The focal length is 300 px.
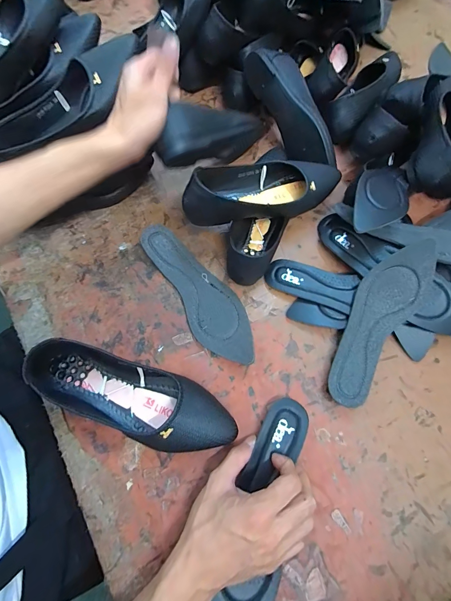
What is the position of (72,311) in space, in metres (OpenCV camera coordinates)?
(-0.212, 0.011, 0.432)

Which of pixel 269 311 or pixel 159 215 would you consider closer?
pixel 269 311

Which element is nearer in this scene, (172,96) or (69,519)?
(172,96)

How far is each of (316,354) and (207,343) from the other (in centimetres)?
15.1

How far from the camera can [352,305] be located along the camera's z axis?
41.6 cm

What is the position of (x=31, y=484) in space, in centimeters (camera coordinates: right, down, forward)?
(-24.6, 23.0, 41.5)

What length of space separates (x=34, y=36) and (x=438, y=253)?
0.607 meters

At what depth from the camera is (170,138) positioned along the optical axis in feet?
1.152

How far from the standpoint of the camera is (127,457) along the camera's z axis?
14.85 inches

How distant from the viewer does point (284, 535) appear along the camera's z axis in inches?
12.33

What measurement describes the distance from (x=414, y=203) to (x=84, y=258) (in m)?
0.559

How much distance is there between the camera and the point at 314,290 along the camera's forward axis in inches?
17.01

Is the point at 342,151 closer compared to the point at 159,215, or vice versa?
the point at 159,215

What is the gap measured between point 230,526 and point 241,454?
68 mm

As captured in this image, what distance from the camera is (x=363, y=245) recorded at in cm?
43.7

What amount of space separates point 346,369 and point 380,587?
221 mm

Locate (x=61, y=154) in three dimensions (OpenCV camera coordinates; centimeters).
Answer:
(-18.0, -16.3, 32.7)

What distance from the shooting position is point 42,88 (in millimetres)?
392

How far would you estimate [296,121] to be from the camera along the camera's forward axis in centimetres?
47.6

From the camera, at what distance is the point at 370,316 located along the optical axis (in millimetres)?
405

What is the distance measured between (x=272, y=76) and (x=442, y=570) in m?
0.679

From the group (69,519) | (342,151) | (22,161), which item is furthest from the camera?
(342,151)

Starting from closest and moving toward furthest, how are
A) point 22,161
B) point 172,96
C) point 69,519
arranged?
point 22,161 < point 172,96 < point 69,519
